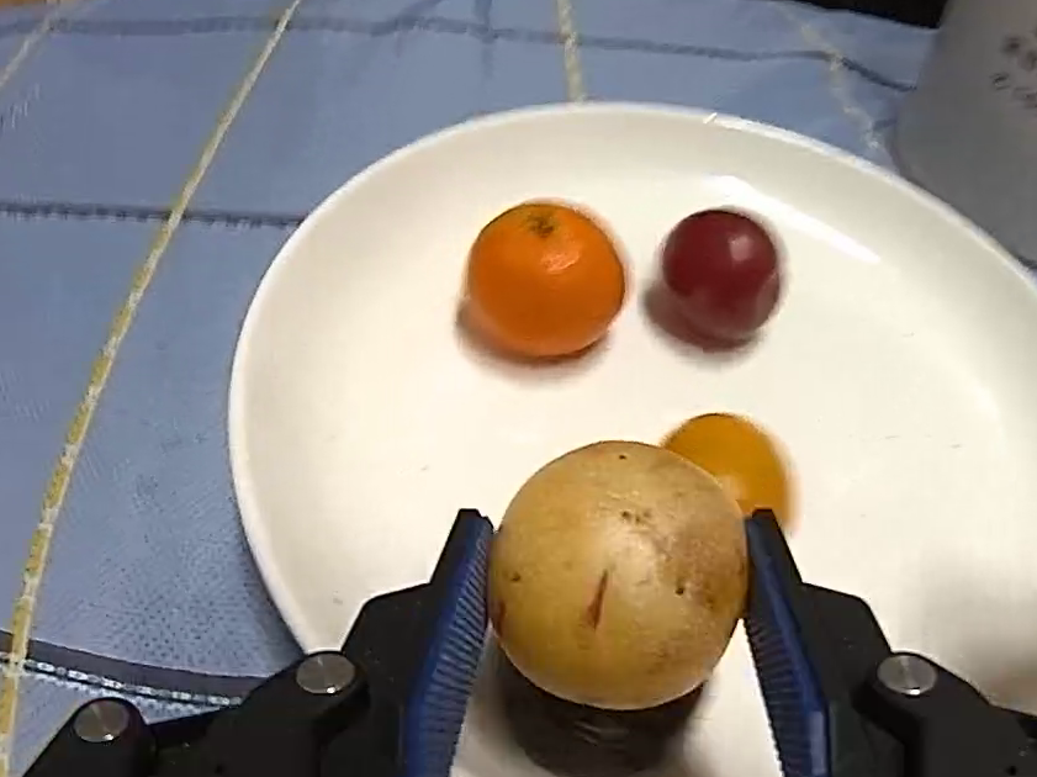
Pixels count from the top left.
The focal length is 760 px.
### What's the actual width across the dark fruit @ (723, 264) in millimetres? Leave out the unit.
34

